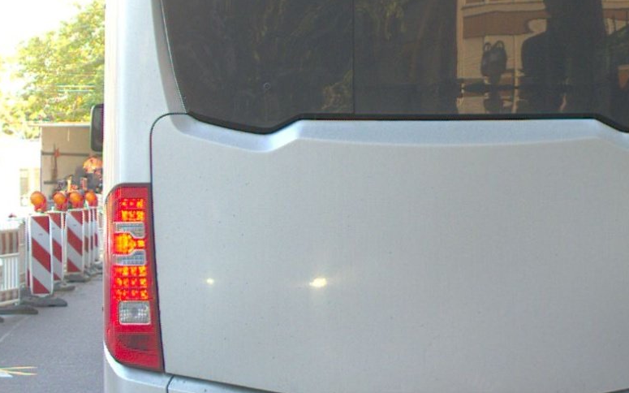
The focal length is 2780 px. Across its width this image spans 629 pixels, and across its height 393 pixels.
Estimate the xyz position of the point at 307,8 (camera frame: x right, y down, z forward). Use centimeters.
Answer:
(-3, -66, 983)

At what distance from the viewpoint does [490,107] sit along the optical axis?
32.2 ft

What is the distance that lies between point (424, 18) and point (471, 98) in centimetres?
33

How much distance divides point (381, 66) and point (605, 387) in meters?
1.39

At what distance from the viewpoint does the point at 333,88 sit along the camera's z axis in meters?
9.84

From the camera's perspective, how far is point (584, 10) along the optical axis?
391 inches

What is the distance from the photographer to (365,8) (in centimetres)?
987

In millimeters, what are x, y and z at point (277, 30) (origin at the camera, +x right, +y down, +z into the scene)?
(-130, -584, 9844)

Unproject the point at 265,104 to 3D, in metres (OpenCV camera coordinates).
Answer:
(-0.17, -0.32, 9.85)

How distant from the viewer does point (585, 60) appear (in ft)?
32.4

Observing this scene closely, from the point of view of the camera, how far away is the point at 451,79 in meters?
9.84

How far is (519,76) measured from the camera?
986 centimetres

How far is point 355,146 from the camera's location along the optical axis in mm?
9852

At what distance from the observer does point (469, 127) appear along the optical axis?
32.5 feet

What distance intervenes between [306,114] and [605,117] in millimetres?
1074
